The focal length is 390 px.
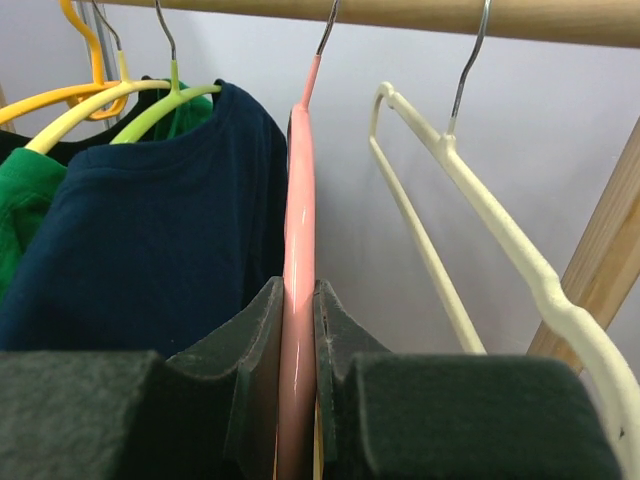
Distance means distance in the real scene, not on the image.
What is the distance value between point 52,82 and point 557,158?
0.753 meters

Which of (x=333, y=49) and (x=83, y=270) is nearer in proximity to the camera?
(x=83, y=270)

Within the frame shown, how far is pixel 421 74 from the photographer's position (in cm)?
39.0

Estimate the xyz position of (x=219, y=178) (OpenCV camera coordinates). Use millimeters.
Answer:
(-75, -45, 298)

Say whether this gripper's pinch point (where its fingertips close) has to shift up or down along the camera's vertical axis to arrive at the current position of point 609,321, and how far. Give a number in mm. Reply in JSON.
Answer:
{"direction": "down", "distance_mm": 25}

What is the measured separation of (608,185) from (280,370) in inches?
8.03

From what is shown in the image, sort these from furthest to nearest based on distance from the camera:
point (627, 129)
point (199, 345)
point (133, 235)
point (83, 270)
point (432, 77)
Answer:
point (432, 77) → point (627, 129) → point (133, 235) → point (83, 270) → point (199, 345)

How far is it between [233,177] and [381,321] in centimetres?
32.3

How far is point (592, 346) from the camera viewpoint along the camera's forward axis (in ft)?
0.356

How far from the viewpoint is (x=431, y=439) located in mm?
30

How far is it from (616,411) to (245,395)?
0.323ft

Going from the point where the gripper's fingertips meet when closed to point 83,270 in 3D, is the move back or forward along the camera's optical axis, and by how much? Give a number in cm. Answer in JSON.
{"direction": "forward", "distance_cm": 2.5}

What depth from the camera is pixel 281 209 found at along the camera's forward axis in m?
0.499

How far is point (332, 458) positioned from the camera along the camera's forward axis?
57 millimetres

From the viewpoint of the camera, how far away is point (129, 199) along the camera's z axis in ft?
0.655

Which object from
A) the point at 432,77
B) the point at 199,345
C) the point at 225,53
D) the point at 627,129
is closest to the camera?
the point at 199,345

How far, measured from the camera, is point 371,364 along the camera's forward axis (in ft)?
0.110

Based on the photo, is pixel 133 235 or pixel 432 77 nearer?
pixel 133 235

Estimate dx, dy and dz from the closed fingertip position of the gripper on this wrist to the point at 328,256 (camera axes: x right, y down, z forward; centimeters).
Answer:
(2.3, 0.8, 41.4)

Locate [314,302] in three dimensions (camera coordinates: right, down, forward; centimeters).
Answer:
(-0.1, 2.0, 11.7)

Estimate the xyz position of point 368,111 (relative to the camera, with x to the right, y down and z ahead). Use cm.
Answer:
(5.8, -14.2, 43.9)

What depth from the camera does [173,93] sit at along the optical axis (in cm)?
25.7

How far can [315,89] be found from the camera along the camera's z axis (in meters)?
0.470

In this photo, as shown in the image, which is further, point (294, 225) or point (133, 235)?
point (133, 235)

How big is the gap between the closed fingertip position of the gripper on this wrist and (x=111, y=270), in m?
0.100

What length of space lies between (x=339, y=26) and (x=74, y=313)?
38.7cm

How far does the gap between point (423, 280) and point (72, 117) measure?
39.6cm
